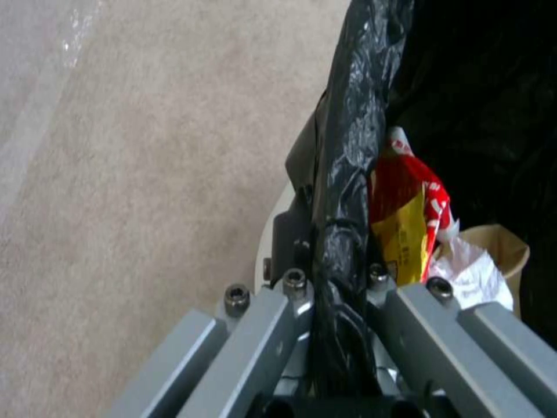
Of the spot at (107, 125) and the spot at (300, 56), the one with the larger depth is the spot at (300, 56).
Of the spot at (262, 75) and the spot at (77, 197), the one with the larger depth is the spot at (262, 75).
Of the spot at (131, 229) and the spot at (140, 118), the one with the larger depth is the spot at (140, 118).
In camera coordinates, the spot at (47, 171) has a depth of 39.7cm.
The 3D distance between the spot at (140, 118) and the spot at (300, 56) comes to 28.5cm.
The Euclidean distance from the spot at (77, 197) to the spot at (262, 75) measures 31.7cm.
A straight line from the spot at (47, 171) to the spot at (131, 229) would be 14.9cm long.
